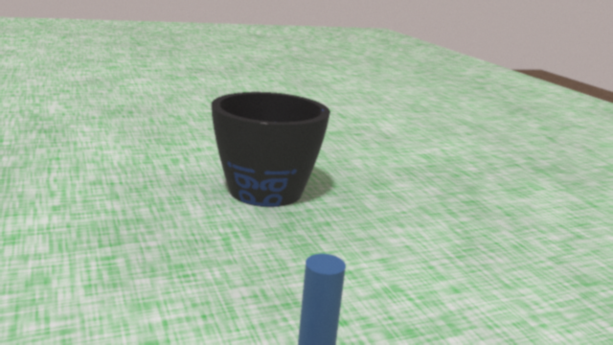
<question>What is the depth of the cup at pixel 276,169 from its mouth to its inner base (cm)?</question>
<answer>5</answer>
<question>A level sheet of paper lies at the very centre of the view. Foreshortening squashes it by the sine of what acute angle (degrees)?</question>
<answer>21</answer>
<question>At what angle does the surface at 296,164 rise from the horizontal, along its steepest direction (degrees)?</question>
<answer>76</answer>
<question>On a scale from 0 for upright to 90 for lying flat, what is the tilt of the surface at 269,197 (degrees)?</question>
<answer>18</answer>
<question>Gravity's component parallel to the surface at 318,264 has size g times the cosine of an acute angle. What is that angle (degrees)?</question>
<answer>90</answer>
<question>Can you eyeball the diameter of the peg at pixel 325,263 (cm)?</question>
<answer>1</answer>
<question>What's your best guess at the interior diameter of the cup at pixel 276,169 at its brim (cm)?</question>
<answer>6</answer>
